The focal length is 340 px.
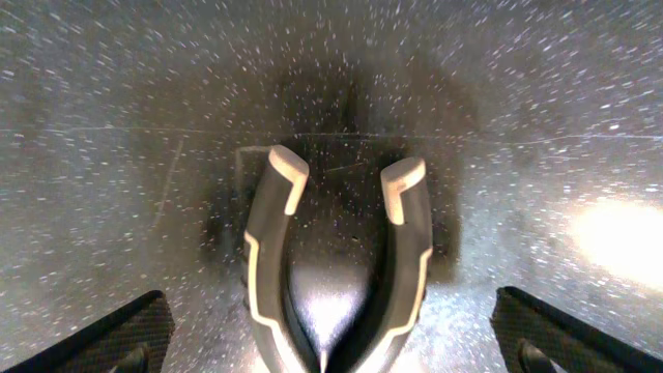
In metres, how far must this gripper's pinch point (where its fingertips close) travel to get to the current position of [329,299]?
0.021

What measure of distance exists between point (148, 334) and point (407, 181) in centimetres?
8.1

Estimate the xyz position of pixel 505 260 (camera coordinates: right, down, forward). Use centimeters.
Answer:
(6.2, 2.5, 11.5)

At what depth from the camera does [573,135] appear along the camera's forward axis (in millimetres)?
105

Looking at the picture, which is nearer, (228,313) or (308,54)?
(308,54)

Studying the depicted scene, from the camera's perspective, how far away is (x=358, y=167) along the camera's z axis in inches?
4.14

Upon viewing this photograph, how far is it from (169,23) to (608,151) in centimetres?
13.9

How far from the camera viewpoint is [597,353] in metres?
0.062

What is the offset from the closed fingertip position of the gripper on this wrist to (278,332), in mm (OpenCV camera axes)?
(-14, 9, 6)

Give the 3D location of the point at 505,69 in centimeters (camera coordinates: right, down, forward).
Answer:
(5.4, -3.5, 9.9)

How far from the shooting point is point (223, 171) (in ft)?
0.342

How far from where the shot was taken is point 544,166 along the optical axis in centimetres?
10.7

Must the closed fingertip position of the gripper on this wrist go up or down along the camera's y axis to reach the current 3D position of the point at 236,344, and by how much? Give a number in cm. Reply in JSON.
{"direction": "down", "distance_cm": 2.1}

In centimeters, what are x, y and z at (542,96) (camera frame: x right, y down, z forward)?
(6.6, -2.8, 10.1)

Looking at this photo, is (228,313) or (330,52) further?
(228,313)

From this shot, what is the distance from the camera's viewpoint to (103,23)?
92 millimetres

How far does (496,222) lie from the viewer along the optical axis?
11.2cm

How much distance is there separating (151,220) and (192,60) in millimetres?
52

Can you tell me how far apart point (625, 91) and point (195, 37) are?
12.9 cm

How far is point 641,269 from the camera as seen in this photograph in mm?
118

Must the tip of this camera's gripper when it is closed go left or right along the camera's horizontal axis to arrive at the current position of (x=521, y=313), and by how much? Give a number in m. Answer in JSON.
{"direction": "right", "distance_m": 0.048}

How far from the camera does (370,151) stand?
0.104m

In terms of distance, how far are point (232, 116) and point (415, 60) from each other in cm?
5.6

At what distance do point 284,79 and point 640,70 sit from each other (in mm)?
107
